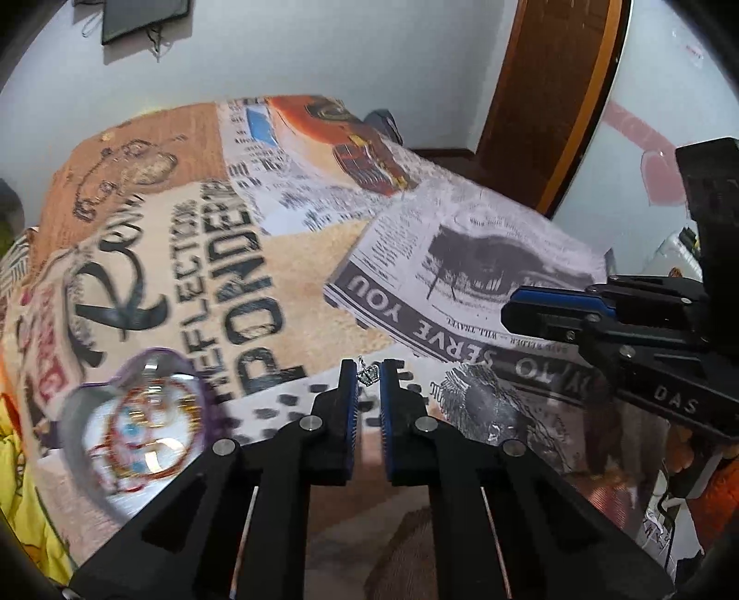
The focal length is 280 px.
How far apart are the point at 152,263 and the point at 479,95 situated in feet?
7.371

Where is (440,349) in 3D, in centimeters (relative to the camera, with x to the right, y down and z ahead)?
(5.0, 3.7, 20.0)

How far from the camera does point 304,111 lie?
546 mm

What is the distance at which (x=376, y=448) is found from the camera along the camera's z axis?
14.3 cm

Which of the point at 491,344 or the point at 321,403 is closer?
the point at 321,403

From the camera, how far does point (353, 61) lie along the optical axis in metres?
1.084

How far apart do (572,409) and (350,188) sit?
0.339 metres

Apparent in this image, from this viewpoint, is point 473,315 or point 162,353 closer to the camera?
point 162,353

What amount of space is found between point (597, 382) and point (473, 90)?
214.5 centimetres

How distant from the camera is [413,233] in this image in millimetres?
253

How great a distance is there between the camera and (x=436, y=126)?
65.83 inches

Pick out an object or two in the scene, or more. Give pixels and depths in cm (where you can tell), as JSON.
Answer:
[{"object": "wooden door", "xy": [554, 93], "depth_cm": 111.8}, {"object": "small silver crown-shaped ring", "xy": [368, 376]}, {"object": "purple heart-shaped box", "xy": [134, 416]}, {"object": "bedspread", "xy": [286, 277], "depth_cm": 19.2}]

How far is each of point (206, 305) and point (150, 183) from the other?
0.356m

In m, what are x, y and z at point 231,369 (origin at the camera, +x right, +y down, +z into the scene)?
(-0.084, 0.043, 0.153)

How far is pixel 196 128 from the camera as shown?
0.438 meters

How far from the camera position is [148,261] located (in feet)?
0.555

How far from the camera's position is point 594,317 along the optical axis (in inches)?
3.86
